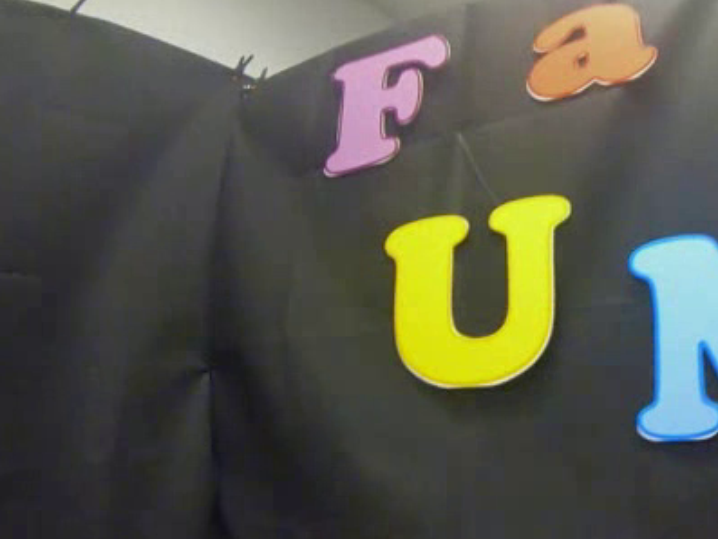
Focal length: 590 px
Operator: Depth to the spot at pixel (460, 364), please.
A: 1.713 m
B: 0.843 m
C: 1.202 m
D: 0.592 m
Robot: B
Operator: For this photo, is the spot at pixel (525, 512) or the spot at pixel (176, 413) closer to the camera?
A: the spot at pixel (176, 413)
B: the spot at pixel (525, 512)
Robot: B
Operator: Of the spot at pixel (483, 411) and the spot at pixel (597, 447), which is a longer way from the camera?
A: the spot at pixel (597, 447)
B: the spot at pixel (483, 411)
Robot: B
